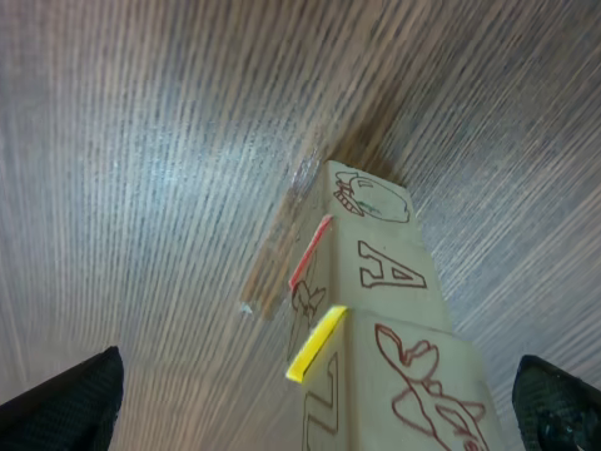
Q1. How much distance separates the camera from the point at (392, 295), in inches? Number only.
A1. 3.7

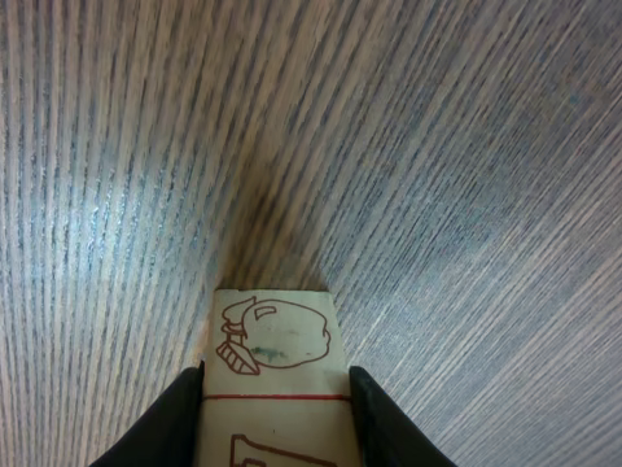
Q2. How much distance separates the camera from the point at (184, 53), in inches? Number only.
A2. 2.9

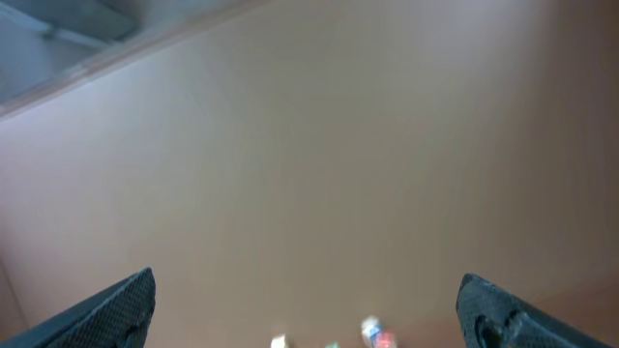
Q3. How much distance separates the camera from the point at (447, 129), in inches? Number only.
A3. 24.6

